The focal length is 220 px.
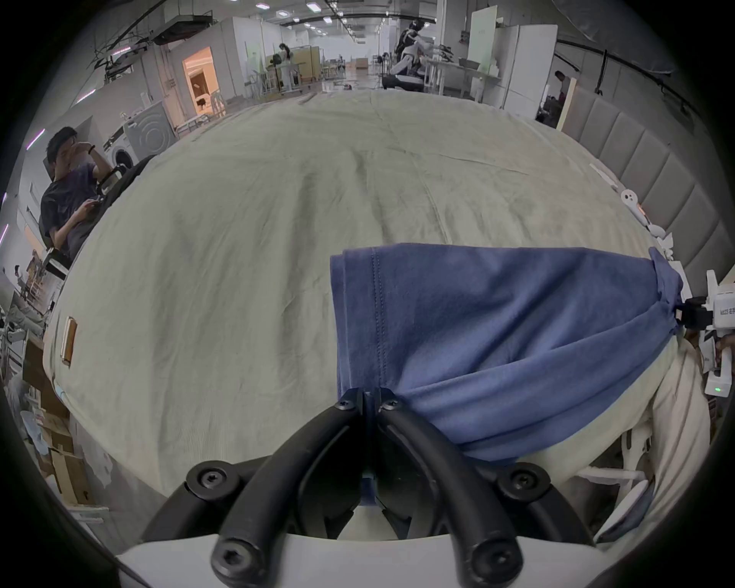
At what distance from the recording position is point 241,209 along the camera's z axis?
0.20 metres

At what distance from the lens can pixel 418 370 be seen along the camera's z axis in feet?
0.40

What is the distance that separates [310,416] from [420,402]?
6.2cm

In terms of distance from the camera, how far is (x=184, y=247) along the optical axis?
0.573 ft

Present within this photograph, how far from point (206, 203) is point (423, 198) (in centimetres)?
26.3

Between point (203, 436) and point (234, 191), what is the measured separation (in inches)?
10.30

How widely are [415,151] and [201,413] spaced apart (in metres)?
0.37

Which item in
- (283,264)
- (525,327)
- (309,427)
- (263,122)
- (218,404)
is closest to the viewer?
(309,427)

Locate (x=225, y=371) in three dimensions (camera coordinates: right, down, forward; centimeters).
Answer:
(-9.4, 5.1, 11.9)

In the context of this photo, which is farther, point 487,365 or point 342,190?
point 342,190

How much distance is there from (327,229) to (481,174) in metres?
0.22

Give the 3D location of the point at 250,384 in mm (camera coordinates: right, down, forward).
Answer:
(-73, 56, 116)

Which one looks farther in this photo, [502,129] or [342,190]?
[502,129]

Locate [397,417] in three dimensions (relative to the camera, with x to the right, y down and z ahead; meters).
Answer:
(0.012, 0.048, 0.077)

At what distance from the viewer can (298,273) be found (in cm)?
15.7

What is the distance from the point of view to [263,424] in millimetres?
104

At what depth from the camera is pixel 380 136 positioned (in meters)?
0.29

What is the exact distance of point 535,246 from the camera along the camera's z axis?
17.6 cm

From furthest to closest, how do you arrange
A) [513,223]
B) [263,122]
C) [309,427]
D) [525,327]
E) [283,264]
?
1. [263,122]
2. [513,223]
3. [283,264]
4. [525,327]
5. [309,427]

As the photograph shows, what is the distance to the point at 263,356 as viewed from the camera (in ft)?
0.41

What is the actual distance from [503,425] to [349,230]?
18.1cm

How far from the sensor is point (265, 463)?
49 millimetres
